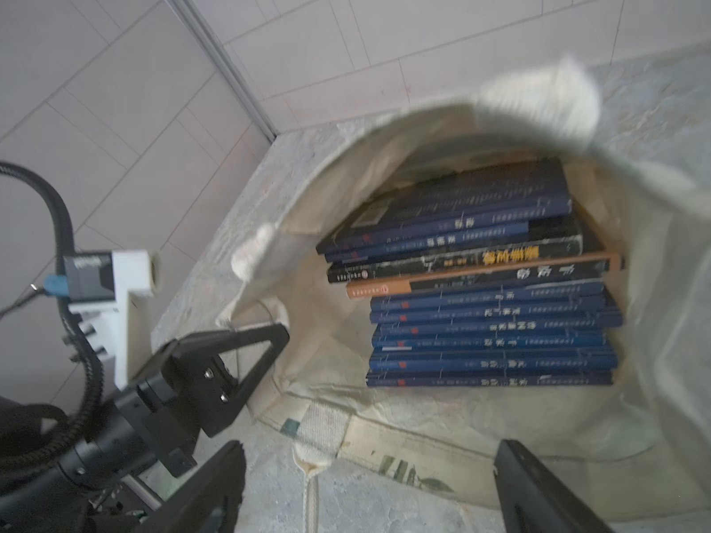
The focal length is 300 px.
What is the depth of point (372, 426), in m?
0.236
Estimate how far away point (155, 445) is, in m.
0.189
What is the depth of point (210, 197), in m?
0.730
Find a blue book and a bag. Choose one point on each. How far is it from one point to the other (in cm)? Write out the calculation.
Blue book: at (514, 291), depth ≈ 23.5 cm
Bag: at (420, 431), depth ≈ 22.6 cm
Difference across the image ≈ 12.5 cm
Depth difference = 23.5 - 22.6 = 0.9 cm
Straight-line distance = sqrt(difference across the image^2 + depth difference^2) = sqrt(12.5^2 + 0.9^2) = 12.5 cm
